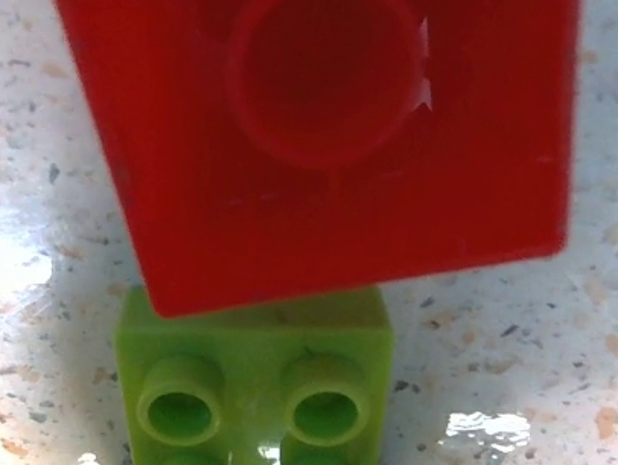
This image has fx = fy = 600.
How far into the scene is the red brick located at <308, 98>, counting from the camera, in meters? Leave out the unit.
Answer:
0.040
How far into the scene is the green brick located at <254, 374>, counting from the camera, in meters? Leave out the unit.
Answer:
0.067
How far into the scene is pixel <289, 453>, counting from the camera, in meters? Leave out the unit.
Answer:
0.071
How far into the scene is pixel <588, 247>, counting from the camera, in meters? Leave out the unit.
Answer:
0.074
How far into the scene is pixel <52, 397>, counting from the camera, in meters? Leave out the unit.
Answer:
0.078
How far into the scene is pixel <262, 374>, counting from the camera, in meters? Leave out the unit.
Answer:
0.067
